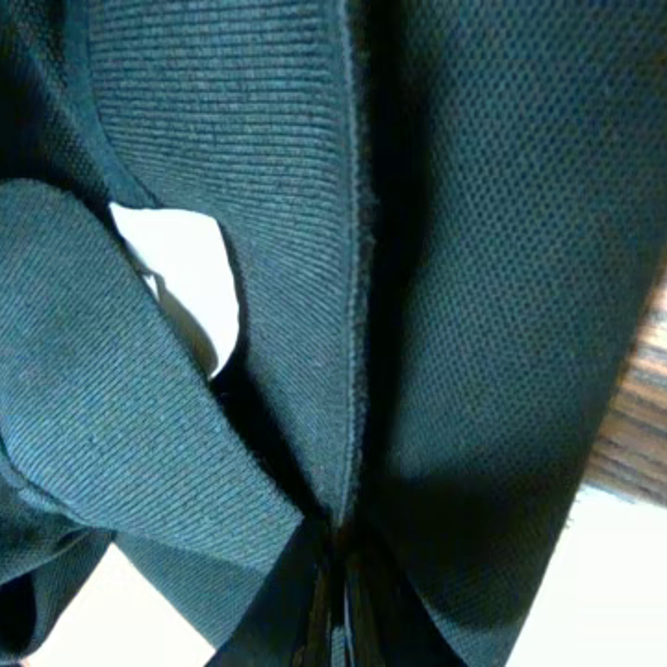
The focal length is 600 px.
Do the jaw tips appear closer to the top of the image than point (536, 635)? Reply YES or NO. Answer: YES.
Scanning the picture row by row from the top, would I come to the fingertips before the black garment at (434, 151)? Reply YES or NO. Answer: NO.
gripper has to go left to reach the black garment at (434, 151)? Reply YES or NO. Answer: NO.
